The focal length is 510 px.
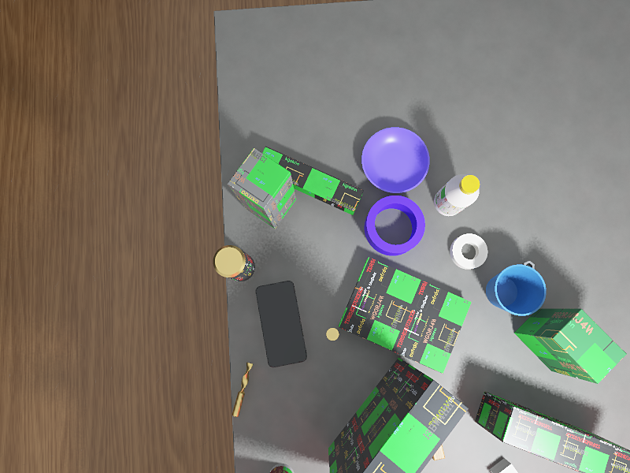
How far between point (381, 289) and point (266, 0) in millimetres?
1263

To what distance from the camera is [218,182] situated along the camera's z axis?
166.3 cm

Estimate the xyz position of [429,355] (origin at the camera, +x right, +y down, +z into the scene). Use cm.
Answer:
(20.3, 21.0, 90.1)

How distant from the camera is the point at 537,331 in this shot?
0.851 m

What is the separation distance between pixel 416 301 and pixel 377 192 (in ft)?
0.717

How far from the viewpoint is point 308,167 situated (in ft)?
3.098

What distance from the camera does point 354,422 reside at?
34.14 inches

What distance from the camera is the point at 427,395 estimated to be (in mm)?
645

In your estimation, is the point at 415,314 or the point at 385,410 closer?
the point at 385,410

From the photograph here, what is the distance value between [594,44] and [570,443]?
75.4 centimetres

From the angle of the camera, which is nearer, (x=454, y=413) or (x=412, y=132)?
(x=454, y=413)

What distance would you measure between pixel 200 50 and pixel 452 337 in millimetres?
1315

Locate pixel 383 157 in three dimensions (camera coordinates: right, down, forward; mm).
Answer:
(131, -152, 981)

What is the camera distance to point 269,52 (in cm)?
101.6

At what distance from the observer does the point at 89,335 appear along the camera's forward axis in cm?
159.8

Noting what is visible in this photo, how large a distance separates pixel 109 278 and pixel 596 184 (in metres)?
1.379

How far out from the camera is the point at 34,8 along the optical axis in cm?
175.2

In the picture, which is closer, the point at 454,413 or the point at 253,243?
the point at 454,413

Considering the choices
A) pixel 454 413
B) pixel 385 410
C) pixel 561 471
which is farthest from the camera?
pixel 561 471

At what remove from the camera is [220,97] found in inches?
39.54

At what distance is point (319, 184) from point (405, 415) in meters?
0.452

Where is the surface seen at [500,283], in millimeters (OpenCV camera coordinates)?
(344, 87, 946)

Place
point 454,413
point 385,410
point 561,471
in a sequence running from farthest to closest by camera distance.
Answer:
point 561,471
point 385,410
point 454,413
